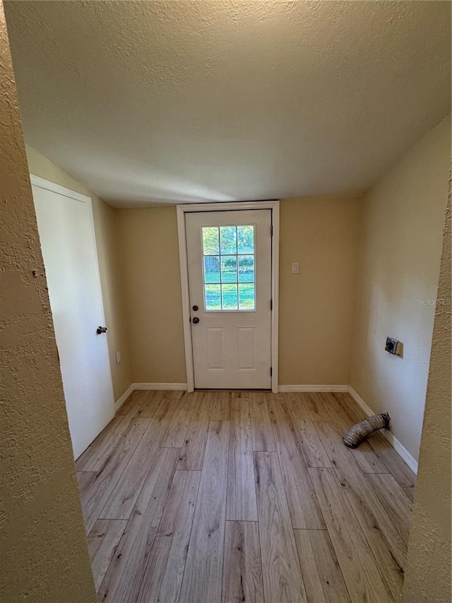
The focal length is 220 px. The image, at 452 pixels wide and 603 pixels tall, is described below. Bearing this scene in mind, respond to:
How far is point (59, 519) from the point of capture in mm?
605

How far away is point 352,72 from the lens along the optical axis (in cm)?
94

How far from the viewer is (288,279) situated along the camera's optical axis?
2.31m

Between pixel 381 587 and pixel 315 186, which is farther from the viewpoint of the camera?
pixel 315 186

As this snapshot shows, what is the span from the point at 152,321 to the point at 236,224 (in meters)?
1.39

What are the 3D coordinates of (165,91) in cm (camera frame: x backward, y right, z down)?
(-102, -28, -96)

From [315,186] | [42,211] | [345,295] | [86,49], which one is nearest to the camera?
[86,49]

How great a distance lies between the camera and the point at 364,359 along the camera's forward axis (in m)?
2.12

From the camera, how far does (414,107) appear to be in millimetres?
1129

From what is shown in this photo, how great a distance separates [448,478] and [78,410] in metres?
2.09

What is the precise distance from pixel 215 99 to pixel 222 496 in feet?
7.12

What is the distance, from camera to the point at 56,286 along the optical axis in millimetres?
1540

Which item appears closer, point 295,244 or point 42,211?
point 42,211

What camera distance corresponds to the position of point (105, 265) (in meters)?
2.15

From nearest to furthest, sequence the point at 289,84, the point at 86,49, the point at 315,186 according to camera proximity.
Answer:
1. the point at 86,49
2. the point at 289,84
3. the point at 315,186

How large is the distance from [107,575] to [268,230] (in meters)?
2.52

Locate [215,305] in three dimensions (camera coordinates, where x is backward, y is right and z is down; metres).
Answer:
(-2.40, -0.12, 0.04)

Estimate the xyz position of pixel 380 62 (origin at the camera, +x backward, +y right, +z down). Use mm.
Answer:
(-907, 629, -973)

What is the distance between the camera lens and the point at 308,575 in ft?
3.29

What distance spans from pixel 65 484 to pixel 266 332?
6.54 feet

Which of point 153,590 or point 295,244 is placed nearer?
point 153,590

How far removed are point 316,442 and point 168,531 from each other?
3.83ft

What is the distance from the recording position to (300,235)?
2240 millimetres
